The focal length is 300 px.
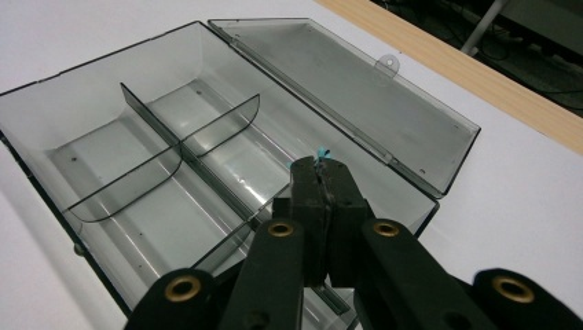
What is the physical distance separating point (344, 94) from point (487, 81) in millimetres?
184

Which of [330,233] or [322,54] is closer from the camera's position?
[330,233]

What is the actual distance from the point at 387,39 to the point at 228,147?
0.790 feet

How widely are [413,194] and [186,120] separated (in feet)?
0.49

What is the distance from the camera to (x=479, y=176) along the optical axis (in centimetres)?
21.1

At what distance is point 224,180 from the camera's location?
17.9cm

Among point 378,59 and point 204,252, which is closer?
point 204,252

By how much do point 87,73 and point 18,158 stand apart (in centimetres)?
5.9

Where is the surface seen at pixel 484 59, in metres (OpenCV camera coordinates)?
(0.941, -0.508, 1.439)

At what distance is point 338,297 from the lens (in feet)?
0.48

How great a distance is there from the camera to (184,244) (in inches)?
6.12

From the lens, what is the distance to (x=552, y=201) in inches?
8.15

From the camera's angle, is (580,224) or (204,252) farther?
(580,224)

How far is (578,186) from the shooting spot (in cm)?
21.7

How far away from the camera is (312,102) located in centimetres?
16.5

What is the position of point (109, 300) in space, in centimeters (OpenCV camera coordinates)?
(-8.5, 6.3, 13.8)

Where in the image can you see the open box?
[88,129]

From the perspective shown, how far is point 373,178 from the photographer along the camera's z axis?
0.638 ft
